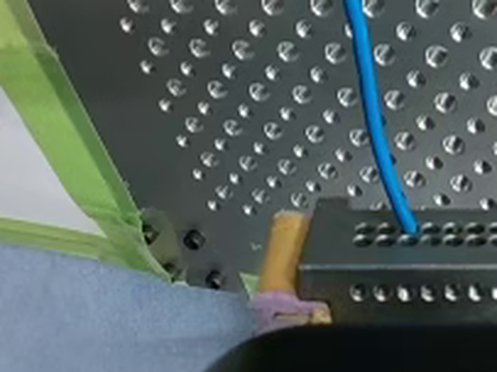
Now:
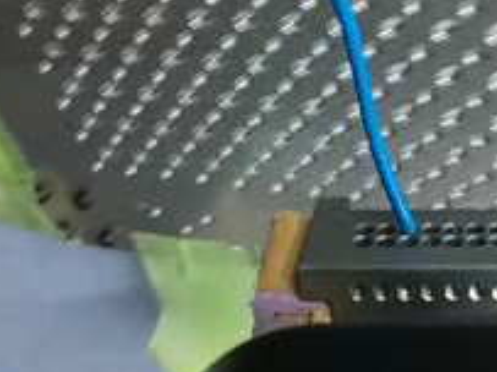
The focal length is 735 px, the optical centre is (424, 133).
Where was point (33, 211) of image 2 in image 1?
[138, 251]
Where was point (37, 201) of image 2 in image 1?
[144, 241]
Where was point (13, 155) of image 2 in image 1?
[120, 194]
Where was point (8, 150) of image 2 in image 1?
[118, 189]
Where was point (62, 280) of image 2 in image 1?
[159, 321]
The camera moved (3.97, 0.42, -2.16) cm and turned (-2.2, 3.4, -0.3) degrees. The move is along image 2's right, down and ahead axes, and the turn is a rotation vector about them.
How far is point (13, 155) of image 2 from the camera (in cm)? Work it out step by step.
Same point in image 1: (120, 194)
Lens distortion: small
With the camera's turn undone = (120, 194) rotated by (2.2, -3.4, 0.3) degrees = (68, 165)
Parallax in x = 68 - 13 = 55 px
Pixels from centre = 68 - 424 = -356 px
Depth = (focal length * move right - pixels from centre * move ahead) / parallax = (735 * 3.97 - (-356) * (-2.16)) / 55 = (2917.95 - 768.96) / 55 = 2148.99 / 55 = 39.1 cm
